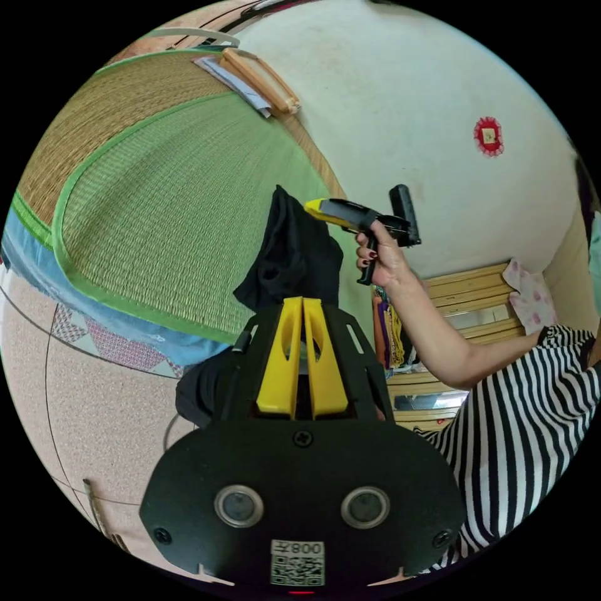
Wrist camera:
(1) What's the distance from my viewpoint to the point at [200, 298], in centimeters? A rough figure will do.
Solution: 21 cm.
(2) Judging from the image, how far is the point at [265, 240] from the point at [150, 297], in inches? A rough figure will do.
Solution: 10 in.
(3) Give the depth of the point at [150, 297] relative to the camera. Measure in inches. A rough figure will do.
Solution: 6 in.
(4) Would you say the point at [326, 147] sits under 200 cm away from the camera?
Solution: Yes.
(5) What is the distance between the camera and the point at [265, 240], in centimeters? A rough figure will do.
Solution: 34 cm.
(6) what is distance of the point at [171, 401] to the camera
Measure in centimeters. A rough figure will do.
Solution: 60 cm.
